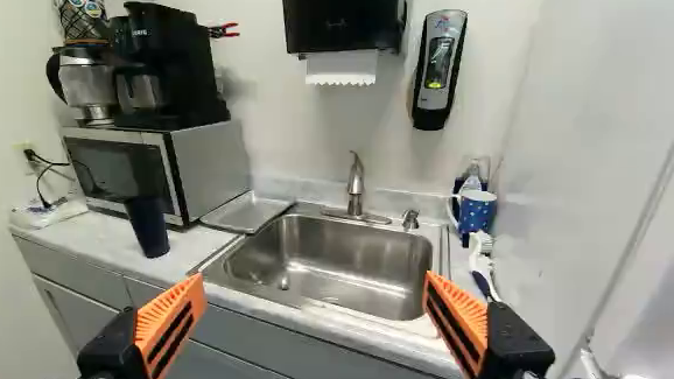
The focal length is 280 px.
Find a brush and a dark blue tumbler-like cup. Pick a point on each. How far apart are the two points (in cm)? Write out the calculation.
Brush: pixel (483, 261), depth ≈ 68.7 cm
Dark blue tumbler-like cup: pixel (145, 225), depth ≈ 70.9 cm
Difference across the image ≈ 85.6 cm
Depth difference = 70.9 - 68.7 = 2.2 cm
Distance = √(difference across the image² + depth difference²) = √(85.6² + 2.2²) = 85.6 cm
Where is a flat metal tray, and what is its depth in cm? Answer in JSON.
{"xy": [246, 213], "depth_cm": 97.8}
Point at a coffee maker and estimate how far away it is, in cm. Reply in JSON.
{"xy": [167, 67], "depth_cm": 80.8}
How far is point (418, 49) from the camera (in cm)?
78.4
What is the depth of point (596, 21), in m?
0.356
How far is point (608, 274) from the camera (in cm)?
26.0
